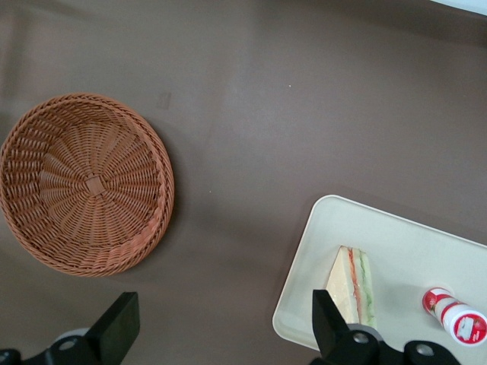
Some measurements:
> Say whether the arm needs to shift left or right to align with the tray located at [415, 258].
Right
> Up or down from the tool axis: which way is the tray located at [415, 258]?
Down
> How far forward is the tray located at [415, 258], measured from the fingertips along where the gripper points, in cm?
Approx. 31.2 cm
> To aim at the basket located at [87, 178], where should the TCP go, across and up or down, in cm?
26.3 cm left / 0.9 cm up
